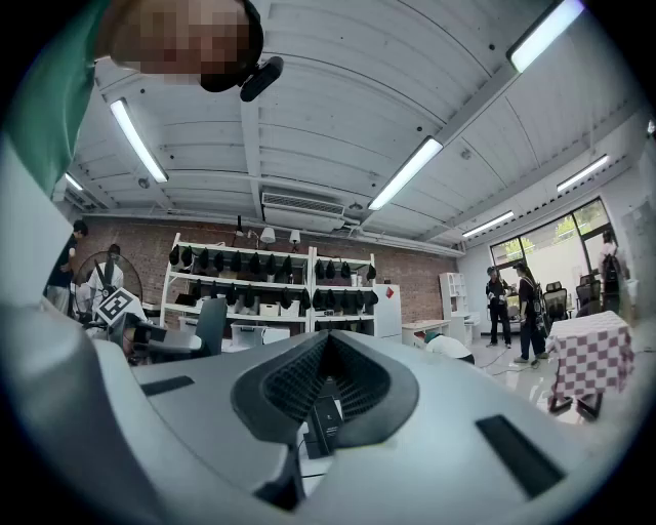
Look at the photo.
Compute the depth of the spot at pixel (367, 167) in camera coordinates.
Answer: 1.99 metres.
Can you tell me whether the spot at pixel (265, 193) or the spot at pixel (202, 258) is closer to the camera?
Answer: The spot at pixel (202, 258).
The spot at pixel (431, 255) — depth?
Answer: 4.28 metres.
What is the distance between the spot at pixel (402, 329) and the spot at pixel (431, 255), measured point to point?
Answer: 2.65 metres.
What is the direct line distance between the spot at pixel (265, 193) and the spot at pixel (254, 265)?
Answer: 1.12 metres.
